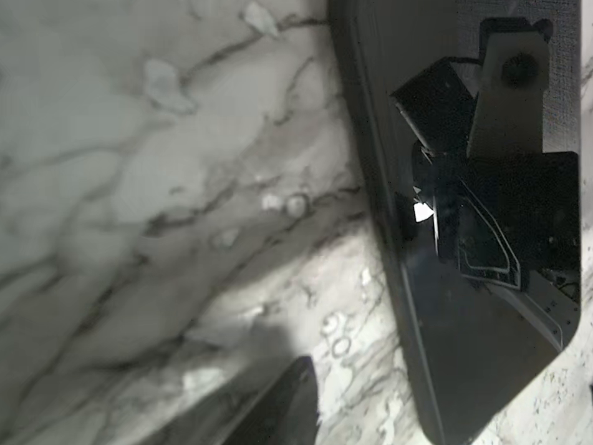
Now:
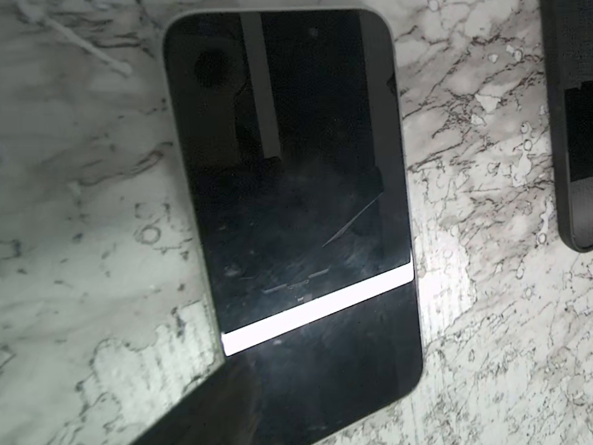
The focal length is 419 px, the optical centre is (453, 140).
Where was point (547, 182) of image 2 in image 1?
[390, 372]
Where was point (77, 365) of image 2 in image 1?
out of view
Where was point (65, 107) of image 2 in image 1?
out of view
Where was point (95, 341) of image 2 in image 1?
out of view
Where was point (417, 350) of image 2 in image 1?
out of view
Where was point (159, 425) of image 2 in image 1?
on the gripper
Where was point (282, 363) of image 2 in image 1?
out of view
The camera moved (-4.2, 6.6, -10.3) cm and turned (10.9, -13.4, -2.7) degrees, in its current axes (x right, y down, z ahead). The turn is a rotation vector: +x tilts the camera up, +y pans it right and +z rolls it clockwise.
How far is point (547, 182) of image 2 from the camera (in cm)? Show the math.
Match in image 1: (390, 372)
Lens distortion: small, but non-square pixels can throw off triangulation
Depth ~ 21.5 cm
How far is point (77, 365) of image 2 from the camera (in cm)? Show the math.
Match in image 1: out of view, so can't triangulate
Depth ~ 12.3 cm
